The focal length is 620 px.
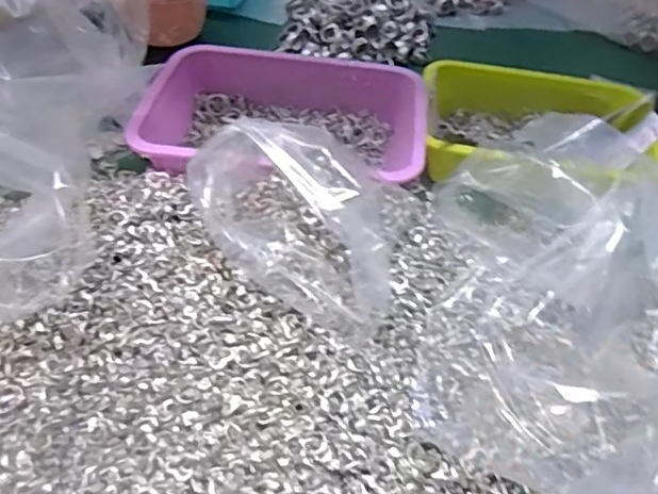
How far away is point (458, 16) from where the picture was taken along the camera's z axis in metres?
1.029

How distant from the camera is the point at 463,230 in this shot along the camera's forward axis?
0.578 meters

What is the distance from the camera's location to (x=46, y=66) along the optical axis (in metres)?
0.706

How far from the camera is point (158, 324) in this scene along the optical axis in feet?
1.626

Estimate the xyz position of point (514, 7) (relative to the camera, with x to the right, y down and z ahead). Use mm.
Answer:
(315, -405, 1058)

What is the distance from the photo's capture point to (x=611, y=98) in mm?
741

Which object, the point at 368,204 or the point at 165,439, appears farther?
the point at 368,204

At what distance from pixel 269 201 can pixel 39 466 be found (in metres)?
0.266

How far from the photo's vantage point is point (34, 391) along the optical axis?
0.457 m

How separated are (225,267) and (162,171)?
0.172m

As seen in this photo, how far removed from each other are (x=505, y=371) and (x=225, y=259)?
24.2cm

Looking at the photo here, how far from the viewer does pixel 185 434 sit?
45.4cm

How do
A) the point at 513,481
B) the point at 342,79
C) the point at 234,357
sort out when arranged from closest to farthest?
the point at 513,481 → the point at 234,357 → the point at 342,79

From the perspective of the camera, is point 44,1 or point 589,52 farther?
point 589,52

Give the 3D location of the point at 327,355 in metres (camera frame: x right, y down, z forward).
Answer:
(-0.001, 0.082, 0.473)

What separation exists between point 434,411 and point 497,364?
0.216ft

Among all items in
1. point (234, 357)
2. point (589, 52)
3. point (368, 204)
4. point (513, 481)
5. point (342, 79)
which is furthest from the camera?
point (589, 52)

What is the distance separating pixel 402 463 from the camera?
1.423 feet

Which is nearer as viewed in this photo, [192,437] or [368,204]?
[192,437]

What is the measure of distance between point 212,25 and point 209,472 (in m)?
0.733

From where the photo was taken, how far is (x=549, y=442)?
443 millimetres

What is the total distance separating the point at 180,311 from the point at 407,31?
25.16 inches

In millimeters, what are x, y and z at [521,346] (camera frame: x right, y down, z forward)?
(153, 79, 496)
